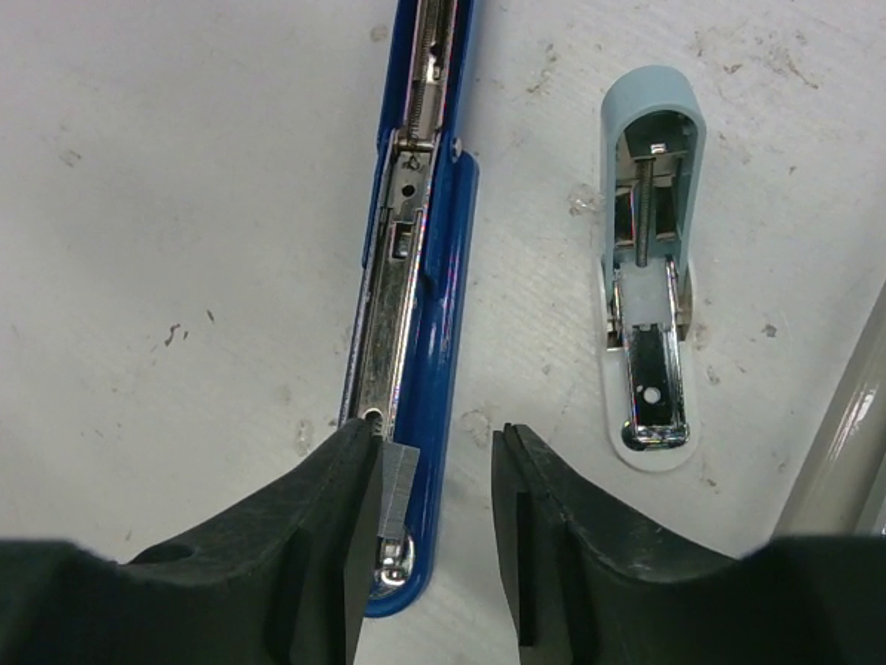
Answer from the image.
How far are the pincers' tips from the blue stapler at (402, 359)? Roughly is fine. Roughly 4 centimetres
